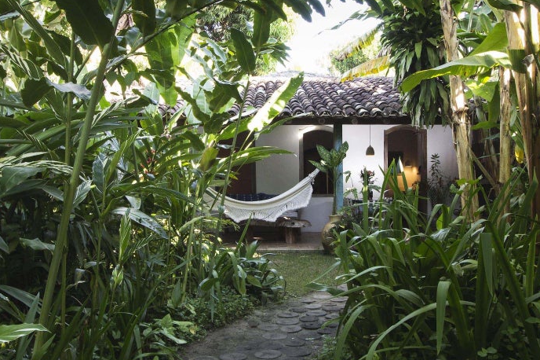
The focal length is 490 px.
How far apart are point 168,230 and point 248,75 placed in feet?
3.18

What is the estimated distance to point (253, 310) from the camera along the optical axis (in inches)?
122

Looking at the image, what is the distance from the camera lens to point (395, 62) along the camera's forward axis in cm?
451

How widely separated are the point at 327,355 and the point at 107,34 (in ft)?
4.93

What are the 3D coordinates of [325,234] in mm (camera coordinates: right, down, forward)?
(663, 648, 5885)

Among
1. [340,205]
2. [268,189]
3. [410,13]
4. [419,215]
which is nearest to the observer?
[419,215]

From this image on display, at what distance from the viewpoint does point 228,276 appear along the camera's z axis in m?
3.25

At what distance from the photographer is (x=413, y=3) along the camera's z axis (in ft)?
5.40

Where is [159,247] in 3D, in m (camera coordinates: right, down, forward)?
(-0.64, 0.39, 2.87)

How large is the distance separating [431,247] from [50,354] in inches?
46.3

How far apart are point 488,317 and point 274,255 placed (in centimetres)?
398

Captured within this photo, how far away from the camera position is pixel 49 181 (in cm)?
142

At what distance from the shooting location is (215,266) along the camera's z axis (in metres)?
3.06

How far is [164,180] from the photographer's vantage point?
2.81m

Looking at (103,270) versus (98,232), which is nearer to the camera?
(98,232)

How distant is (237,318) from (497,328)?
173 centimetres

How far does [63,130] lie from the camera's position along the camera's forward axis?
145 centimetres

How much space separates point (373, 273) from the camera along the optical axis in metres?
1.74

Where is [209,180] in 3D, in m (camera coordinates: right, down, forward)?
(-0.35, 0.00, 2.84)

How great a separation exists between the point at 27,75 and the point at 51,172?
0.94ft

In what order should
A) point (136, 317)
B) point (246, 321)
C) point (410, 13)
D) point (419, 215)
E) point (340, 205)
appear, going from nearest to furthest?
point (136, 317)
point (419, 215)
point (246, 321)
point (410, 13)
point (340, 205)

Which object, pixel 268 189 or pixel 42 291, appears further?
pixel 268 189

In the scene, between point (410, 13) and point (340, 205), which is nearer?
point (410, 13)
